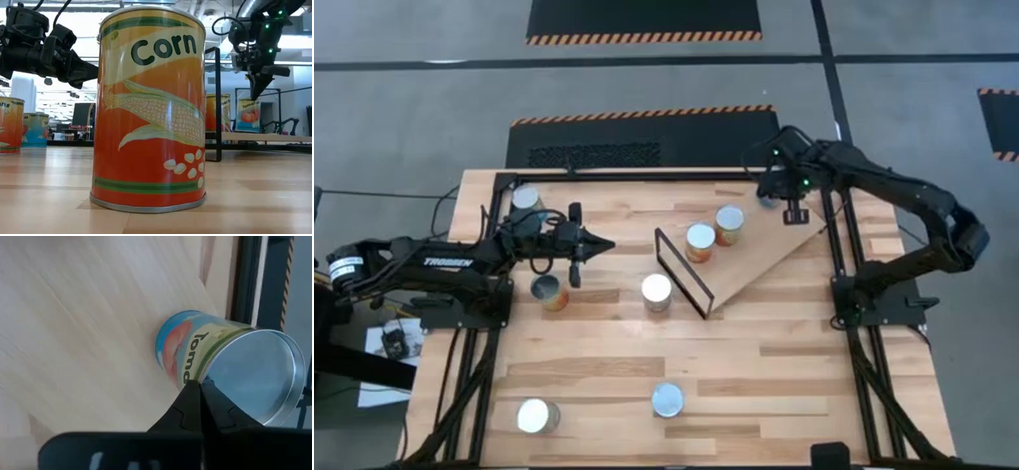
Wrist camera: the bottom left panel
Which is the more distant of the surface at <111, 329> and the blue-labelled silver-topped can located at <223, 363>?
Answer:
the surface at <111, 329>
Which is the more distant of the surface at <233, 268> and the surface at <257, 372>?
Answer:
the surface at <233, 268>
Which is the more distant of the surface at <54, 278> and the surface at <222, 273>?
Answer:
the surface at <222, 273>
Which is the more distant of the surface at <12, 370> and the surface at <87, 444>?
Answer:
the surface at <12, 370>
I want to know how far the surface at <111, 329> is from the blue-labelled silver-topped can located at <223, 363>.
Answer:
4.0 inches
